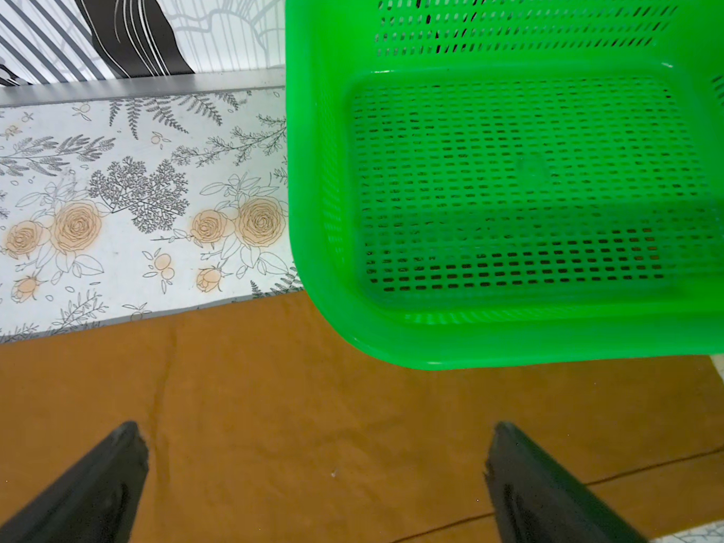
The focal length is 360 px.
To line up with the green plastic basket at (559, 91), the gripper must shift right.
According to the wrist camera, the green plastic basket at (559, 91) sits relative to the claw's center line at 0.06 metres up.
For the fingertips to be even with the green plastic basket at (559, 91), the arm must advance 0.27 metres.
